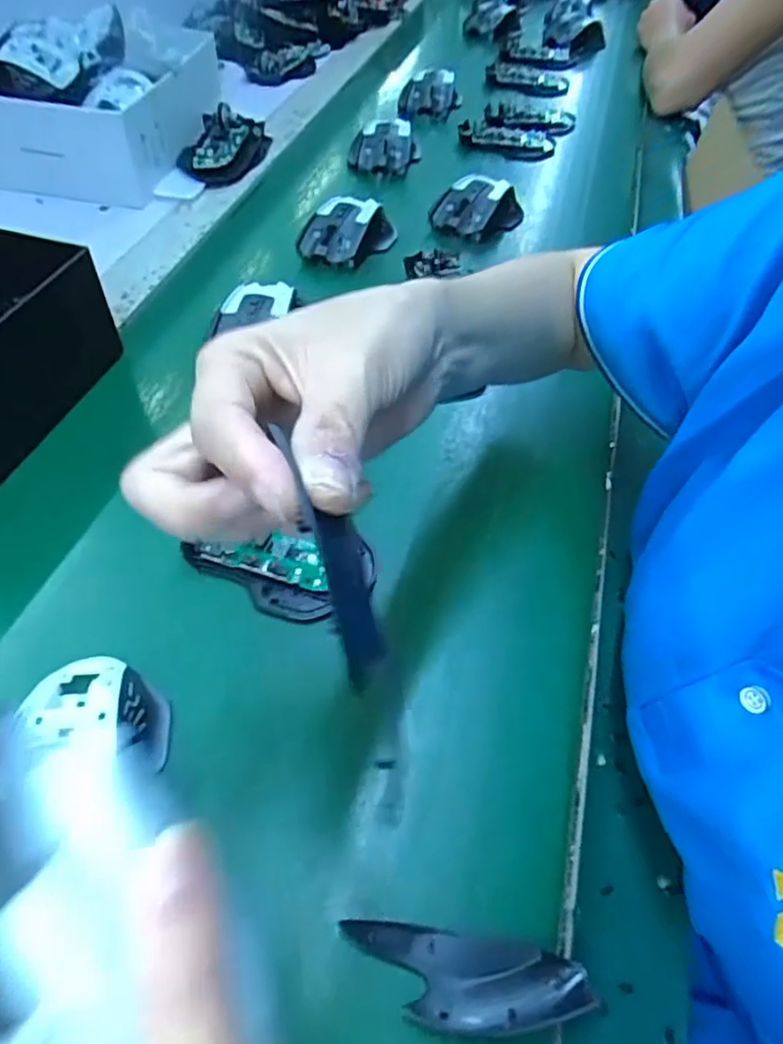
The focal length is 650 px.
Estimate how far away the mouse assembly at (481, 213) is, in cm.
65.5
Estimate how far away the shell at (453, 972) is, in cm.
26.5
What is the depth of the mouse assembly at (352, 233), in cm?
61.2
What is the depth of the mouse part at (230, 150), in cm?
71.4
